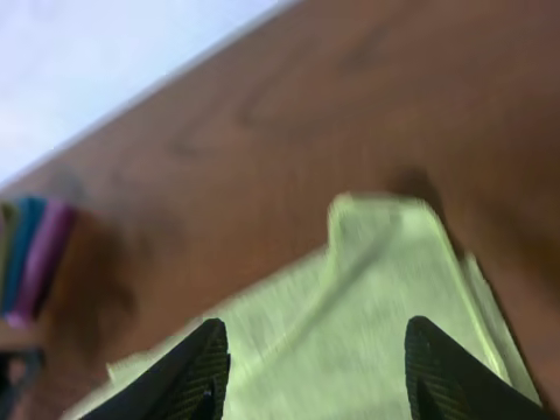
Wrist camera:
is the surface at 531,193 nearer to camera compared to the cloth located at 373,291
Answer yes or no. Yes
What's the depth to the surface at 438,186 in m? No need to be exact. ~0.20 metres
What depth would a depth sensor at the camera report for the surface at 334,107 in m? No need to be exact. ~0.26 metres
Okay, how far behind the surface at 224,355 does the surface at 385,274 sit in m? No need to be exact. ~0.10 metres
